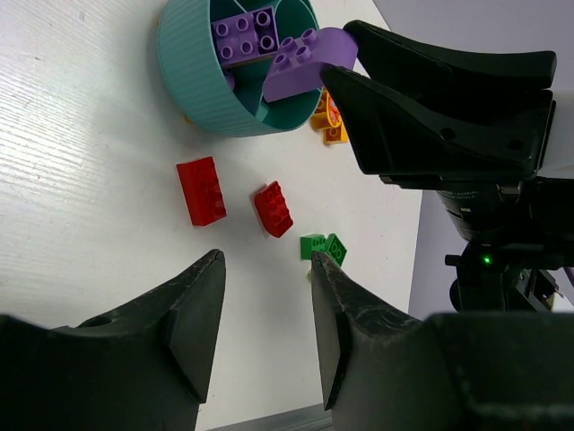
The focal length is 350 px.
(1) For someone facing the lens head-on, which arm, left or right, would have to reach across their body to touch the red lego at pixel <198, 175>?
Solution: left
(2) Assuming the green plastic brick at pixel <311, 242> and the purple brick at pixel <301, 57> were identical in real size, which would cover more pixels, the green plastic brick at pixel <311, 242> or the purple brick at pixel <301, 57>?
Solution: the purple brick
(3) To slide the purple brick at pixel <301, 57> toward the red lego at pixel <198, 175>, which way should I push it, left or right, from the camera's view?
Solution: left
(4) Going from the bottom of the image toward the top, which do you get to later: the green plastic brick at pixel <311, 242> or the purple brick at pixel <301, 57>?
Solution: the purple brick
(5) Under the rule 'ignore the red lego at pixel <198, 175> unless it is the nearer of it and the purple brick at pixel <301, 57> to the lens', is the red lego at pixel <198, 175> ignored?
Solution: yes
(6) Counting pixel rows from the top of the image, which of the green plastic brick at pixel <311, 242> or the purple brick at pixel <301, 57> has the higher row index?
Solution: the green plastic brick
